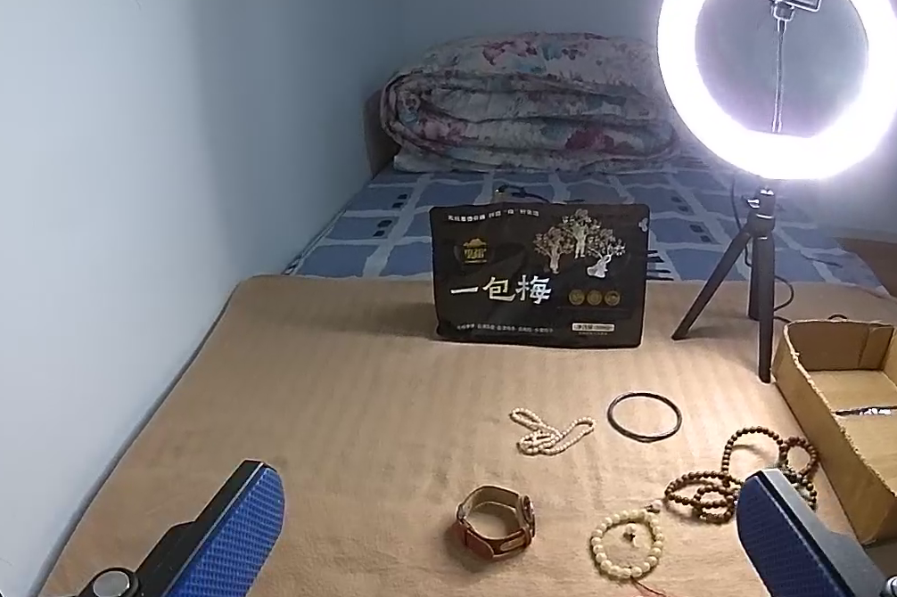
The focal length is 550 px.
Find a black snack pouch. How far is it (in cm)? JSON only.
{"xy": [520, 272], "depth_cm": 61.8}
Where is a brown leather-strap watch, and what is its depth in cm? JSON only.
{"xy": [495, 550], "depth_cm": 38.6}
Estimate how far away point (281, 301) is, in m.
0.713
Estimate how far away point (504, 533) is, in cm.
40.4
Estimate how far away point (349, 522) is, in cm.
41.0
